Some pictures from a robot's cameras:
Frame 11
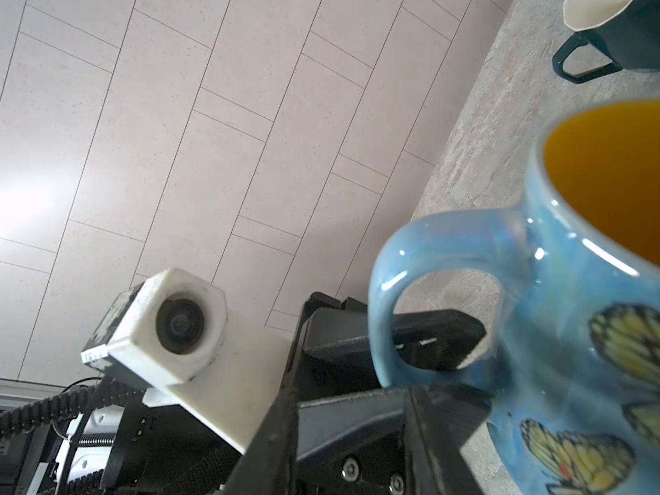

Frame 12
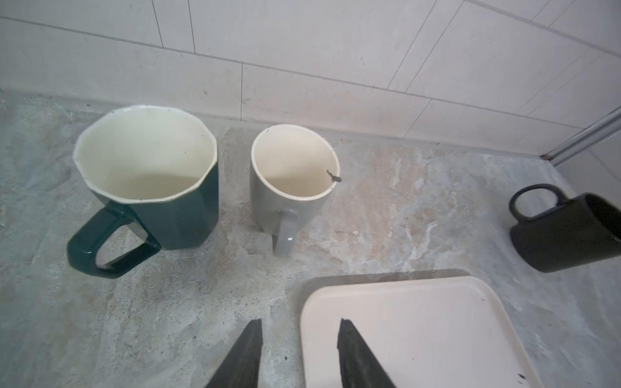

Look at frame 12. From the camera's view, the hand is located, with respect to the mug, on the right.
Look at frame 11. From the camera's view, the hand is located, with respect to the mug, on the left.
